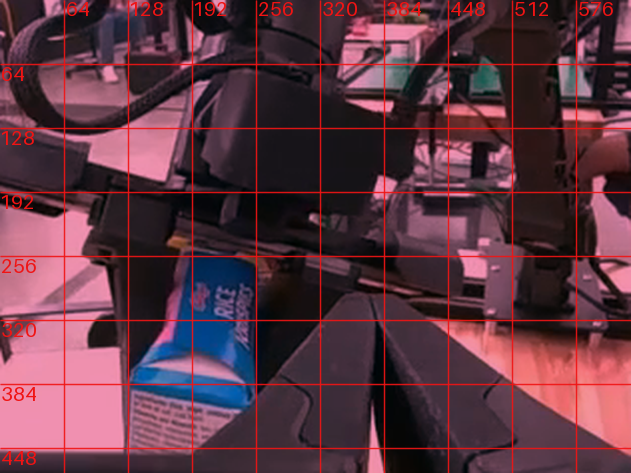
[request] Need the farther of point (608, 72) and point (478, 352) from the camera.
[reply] Point (608, 72) is the farther one.
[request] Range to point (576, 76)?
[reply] It's 1921 mm away.
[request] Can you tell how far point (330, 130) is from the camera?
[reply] It's about 216 mm away.
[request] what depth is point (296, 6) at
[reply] 240 mm, roughly.
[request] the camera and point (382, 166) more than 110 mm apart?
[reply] yes
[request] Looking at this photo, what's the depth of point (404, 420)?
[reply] 81 mm or so.
